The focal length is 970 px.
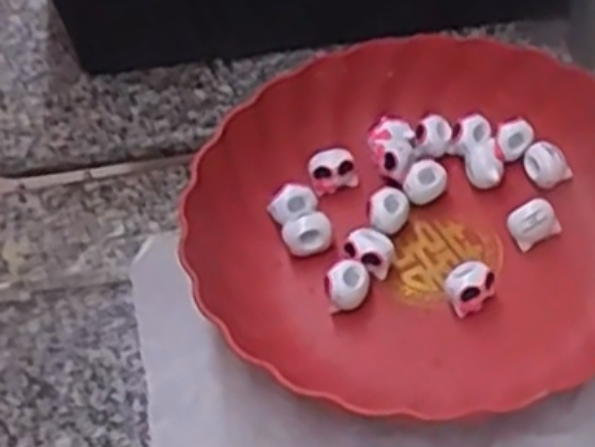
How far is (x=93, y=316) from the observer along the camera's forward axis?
521mm

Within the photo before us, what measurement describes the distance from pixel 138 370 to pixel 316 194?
136 millimetres

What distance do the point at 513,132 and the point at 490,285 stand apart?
104 millimetres

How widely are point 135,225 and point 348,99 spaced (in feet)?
0.45

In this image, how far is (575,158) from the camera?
53.9 centimetres

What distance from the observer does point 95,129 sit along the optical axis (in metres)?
0.61

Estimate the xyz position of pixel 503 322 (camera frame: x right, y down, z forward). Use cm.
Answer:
(10.5, 5.0, 48.5)

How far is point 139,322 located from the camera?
0.51 meters

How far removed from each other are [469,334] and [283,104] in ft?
0.56

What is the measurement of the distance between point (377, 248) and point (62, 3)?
0.23 metres

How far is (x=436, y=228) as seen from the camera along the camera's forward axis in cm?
53.2

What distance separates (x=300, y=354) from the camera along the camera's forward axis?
48.2cm

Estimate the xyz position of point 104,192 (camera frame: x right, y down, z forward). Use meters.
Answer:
(-0.106, -0.016, 0.580)

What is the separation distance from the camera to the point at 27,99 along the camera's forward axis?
630mm

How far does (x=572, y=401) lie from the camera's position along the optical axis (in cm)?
43.9

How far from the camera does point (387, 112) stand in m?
0.57

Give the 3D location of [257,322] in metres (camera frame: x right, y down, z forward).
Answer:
(-0.019, 0.050, 0.494)
